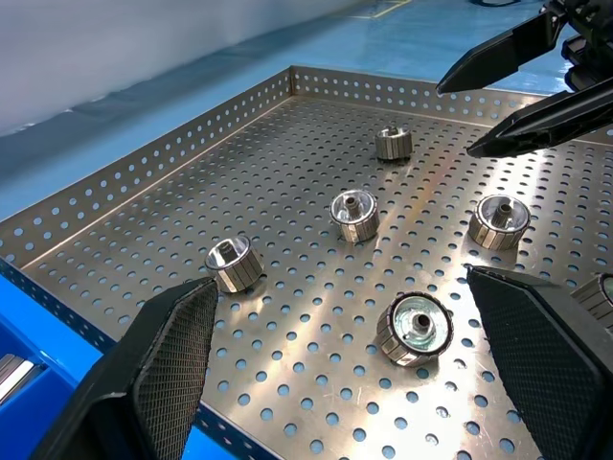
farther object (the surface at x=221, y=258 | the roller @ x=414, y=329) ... surface at x=221, y=258
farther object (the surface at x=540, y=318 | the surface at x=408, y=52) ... surface at x=408, y=52
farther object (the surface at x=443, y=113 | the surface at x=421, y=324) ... surface at x=443, y=113
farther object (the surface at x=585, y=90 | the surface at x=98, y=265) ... surface at x=98, y=265
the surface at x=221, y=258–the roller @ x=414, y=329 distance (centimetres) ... 13
